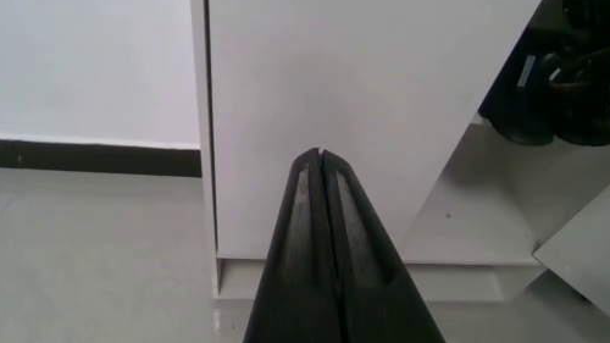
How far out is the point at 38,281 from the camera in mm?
631

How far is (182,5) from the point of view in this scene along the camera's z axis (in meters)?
0.578

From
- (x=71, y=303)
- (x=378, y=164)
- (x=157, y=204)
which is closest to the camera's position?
(x=378, y=164)

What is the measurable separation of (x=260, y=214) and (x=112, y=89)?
389mm

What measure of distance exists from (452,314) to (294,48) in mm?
602

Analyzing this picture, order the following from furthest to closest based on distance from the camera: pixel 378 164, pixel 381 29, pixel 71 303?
pixel 71 303 > pixel 378 164 > pixel 381 29

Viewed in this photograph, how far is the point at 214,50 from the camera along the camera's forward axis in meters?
0.322

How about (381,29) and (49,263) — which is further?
(49,263)

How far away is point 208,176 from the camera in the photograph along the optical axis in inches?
16.72

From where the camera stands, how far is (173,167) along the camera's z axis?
788 mm

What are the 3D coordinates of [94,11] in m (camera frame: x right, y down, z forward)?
(-0.319, -0.242, 0.578)

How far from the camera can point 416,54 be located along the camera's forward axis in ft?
1.129

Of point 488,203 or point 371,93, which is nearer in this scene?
point 371,93

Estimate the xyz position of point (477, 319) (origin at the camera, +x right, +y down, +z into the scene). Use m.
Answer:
(0.314, 0.270, 0.722)

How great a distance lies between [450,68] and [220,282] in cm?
47.3

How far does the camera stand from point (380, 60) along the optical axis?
13.61 inches

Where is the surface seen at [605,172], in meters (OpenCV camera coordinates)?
(0.406, 0.002, 0.543)

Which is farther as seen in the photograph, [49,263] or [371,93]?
[49,263]

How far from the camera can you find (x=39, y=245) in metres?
0.670

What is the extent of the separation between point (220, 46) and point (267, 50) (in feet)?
0.128

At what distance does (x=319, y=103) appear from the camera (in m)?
0.372

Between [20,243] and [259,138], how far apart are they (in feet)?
1.837

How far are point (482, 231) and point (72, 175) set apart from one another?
77.9 centimetres
